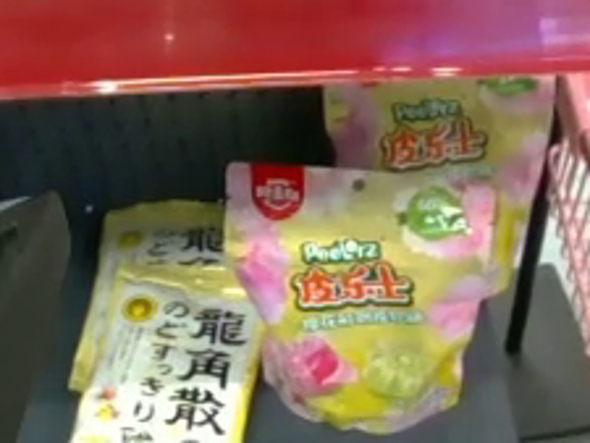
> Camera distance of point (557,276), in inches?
52.7 inches.
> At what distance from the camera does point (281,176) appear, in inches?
21.5 inches.
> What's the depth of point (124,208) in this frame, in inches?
30.9 inches.
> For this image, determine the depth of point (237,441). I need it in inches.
24.3 inches.
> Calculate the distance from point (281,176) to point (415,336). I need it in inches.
5.6 inches.
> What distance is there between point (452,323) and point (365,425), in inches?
4.5 inches.
